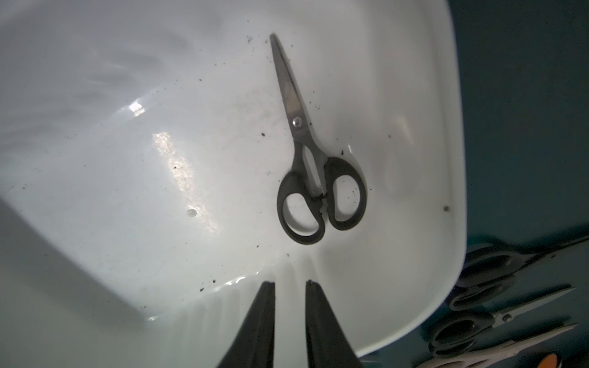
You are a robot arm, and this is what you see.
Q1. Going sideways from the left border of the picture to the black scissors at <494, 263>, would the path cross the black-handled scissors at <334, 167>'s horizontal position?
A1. Yes.

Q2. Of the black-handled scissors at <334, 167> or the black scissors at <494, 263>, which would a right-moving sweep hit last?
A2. The black scissors.

